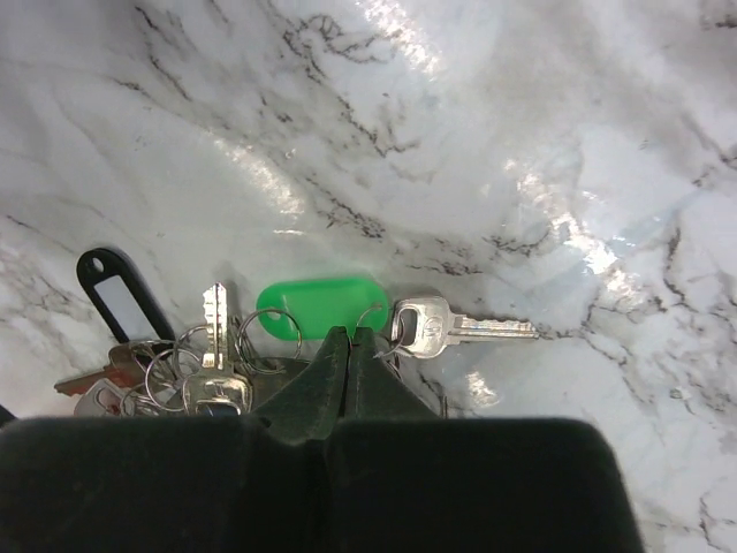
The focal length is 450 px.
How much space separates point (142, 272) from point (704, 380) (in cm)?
20.8

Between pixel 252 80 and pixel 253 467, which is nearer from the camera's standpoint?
pixel 253 467

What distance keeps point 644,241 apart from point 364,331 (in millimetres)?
96

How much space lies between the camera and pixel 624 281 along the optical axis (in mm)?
152

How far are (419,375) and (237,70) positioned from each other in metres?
0.121

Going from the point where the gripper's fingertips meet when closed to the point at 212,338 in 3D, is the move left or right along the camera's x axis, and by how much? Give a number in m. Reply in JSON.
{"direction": "left", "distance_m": 0.052}

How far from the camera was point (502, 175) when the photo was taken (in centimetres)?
14.4

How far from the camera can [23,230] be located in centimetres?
16.4

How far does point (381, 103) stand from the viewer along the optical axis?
14.0 centimetres

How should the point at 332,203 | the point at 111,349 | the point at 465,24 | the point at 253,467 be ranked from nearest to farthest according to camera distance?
1. the point at 253,467
2. the point at 465,24
3. the point at 332,203
4. the point at 111,349

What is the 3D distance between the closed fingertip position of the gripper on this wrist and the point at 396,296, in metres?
0.023

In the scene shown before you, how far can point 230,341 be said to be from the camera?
16.6cm

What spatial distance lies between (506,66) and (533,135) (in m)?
0.022

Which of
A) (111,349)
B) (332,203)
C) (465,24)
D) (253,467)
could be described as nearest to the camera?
(253,467)

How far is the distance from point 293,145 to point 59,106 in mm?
80

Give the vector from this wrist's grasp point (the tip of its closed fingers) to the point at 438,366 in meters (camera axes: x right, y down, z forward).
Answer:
(0.031, 0.013, 0.019)

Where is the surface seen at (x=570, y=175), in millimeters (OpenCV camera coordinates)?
(63, -33, 142)

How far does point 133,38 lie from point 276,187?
0.063 metres

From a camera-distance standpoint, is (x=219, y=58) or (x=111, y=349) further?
(x=111, y=349)

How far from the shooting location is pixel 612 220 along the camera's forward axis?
0.146 meters

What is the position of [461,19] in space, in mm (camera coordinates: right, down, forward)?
(26, -76, 131)

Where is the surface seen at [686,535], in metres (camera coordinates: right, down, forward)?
(0.130, 0.105, 0.184)

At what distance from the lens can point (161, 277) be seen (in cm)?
16.5

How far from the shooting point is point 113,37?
140 millimetres

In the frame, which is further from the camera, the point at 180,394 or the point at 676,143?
the point at 180,394

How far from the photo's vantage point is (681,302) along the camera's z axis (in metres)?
0.153

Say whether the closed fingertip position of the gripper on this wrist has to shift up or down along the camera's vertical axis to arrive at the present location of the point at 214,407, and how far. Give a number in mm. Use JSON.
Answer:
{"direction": "down", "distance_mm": 27}
